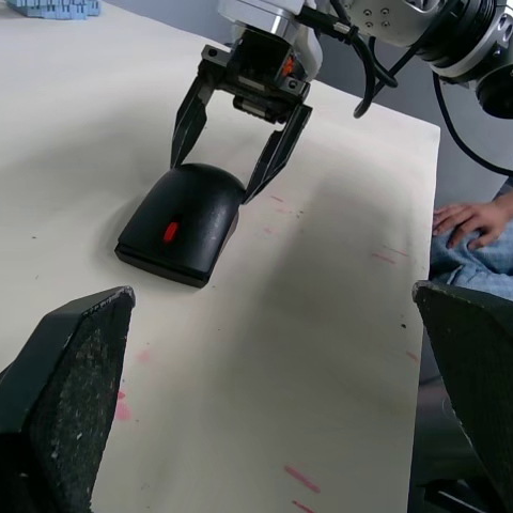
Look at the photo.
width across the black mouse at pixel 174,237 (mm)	60
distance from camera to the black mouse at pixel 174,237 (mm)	253
